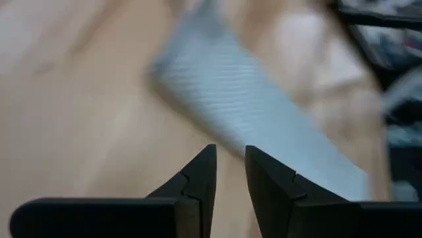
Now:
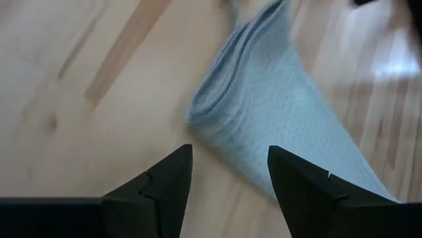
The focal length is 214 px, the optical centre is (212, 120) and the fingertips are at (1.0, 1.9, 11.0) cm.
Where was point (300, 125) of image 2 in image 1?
[249, 91]
